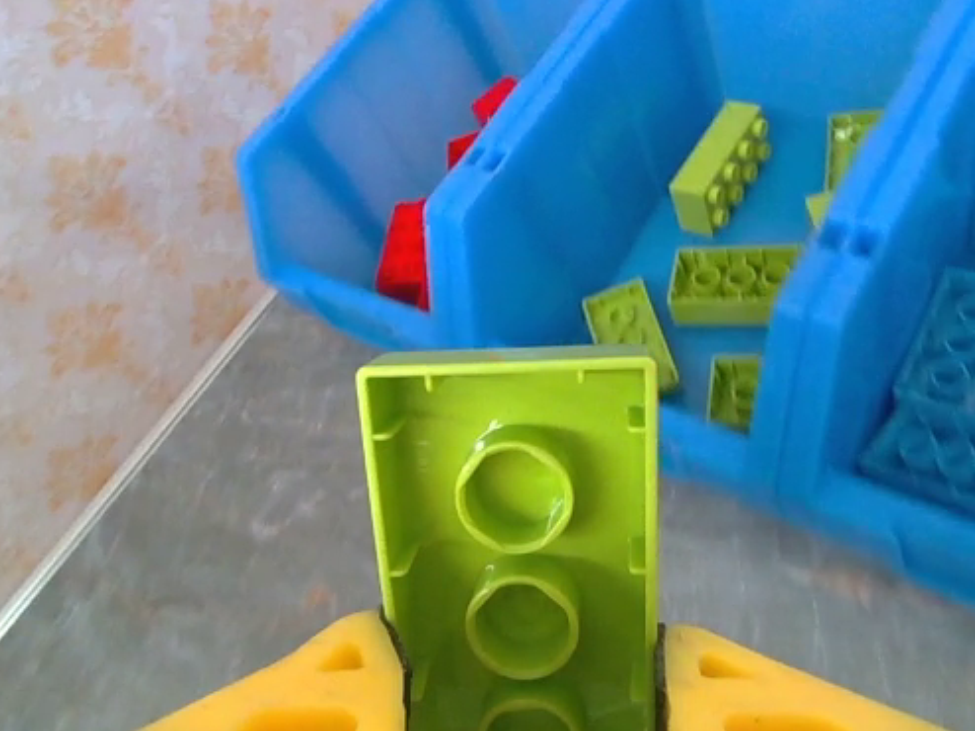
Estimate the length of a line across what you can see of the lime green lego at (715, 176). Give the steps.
True size: about 7.1 cm
Endpoints: (681, 228), (760, 110)
Size in the image = sqrt((760 - 681)^2 + (228 - 110)^2) = 142 px
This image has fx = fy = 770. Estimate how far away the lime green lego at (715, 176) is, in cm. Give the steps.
Depth = focal length * true size / size in the image = 770 * 7.1 / 142 = 38.5 cm
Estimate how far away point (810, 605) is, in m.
0.29
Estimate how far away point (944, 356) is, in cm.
30.2
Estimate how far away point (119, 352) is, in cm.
51.6
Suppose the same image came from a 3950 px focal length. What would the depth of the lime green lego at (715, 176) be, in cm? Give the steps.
Depth = focal length * true size / size in the image = 3950 * 7.1 / 142 = 197.5 cm
